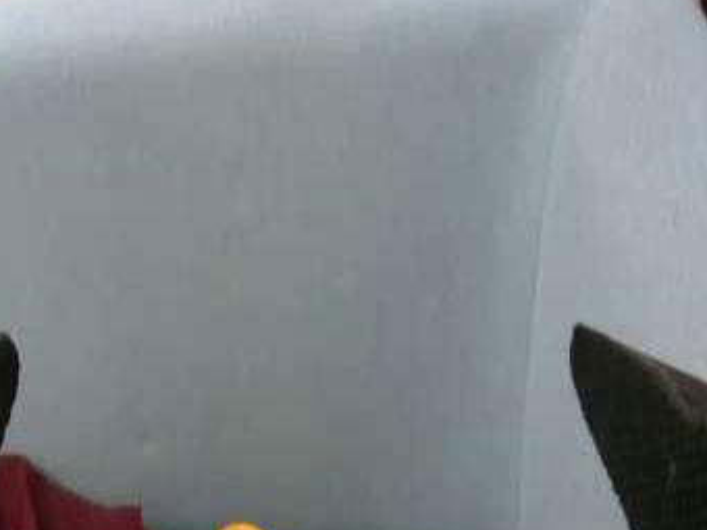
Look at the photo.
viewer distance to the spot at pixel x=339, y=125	46.8 centimetres.
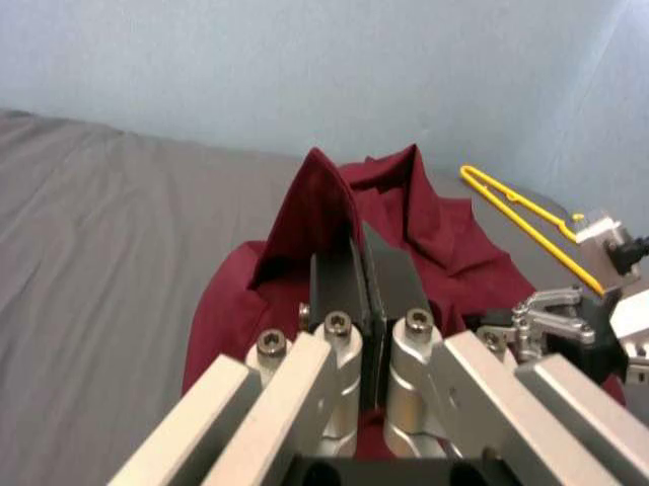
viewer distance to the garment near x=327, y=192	13.9 centimetres.
